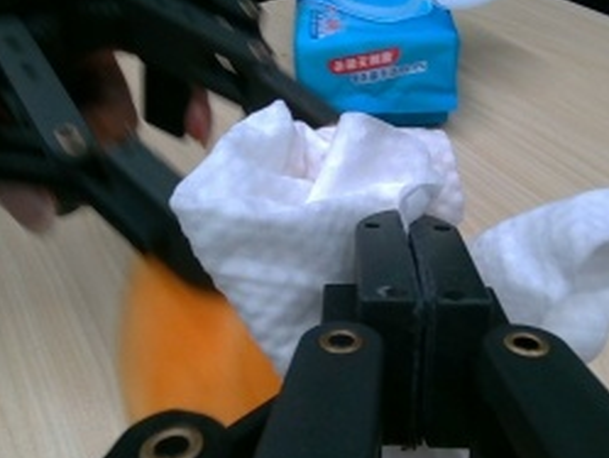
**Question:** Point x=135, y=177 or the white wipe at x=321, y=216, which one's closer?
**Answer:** The white wipe at x=321, y=216.

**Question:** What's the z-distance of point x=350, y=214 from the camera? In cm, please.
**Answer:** Approx. 10.4 cm.

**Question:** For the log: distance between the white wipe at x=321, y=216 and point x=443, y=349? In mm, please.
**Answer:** Approx. 36 mm.

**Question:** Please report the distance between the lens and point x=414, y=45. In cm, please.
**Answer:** Approx. 34.6 cm.

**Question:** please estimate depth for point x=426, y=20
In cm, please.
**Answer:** Approx. 35.9 cm.

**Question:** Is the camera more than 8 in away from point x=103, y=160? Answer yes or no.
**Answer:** No.

